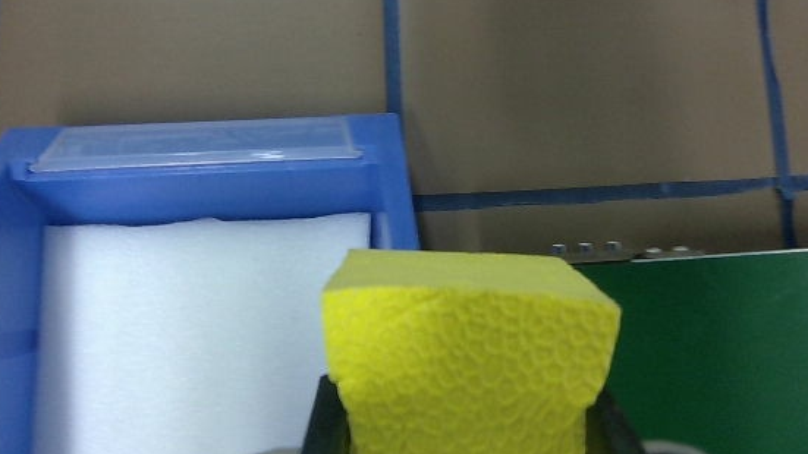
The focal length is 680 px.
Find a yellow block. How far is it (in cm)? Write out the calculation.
Position in the image: (469, 358)
Edge pixels: (338, 384), (603, 384)
Span in the image = 603 − 338 = 265 px
Physical span ≈ 5.3 cm
Distance = focal length × physical span / span in the image = 680 × 5.3 / 265 = 13.6 cm
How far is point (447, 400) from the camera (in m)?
0.134
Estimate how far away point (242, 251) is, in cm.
36.0
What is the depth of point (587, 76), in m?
0.424
